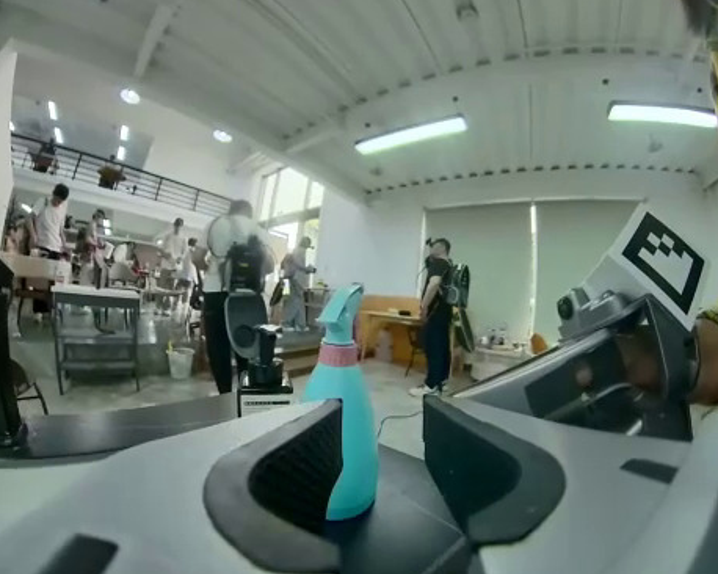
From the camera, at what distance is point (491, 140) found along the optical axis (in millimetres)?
2317

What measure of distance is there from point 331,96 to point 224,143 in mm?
6134

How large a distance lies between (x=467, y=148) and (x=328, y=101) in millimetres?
1800

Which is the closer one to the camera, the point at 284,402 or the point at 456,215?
the point at 284,402

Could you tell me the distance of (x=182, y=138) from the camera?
5337 millimetres

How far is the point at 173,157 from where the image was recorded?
5.34 metres

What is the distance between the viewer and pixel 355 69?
1643 millimetres

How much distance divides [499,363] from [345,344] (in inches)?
123.79

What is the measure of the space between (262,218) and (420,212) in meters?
4.27

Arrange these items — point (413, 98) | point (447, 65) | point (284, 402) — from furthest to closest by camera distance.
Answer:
point (413, 98)
point (447, 65)
point (284, 402)

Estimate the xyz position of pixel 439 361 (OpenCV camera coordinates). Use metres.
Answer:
(0.840, 0.788, 2.344)

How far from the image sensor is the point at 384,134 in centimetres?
210.2

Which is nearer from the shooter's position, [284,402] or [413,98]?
[284,402]

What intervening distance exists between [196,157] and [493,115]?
773.1cm

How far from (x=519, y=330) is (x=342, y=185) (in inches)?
139.53

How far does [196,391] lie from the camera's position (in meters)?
1.78

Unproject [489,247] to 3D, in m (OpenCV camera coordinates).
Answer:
(1.979, -0.604, 3.259)

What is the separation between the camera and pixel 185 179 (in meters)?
5.80

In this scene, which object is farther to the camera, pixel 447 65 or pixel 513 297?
pixel 513 297

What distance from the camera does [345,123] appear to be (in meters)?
2.21

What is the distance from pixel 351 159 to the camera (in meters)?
3.23

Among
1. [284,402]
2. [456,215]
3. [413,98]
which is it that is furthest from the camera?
[456,215]

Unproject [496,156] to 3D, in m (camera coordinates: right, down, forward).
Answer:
(1.797, -1.736, 2.595)
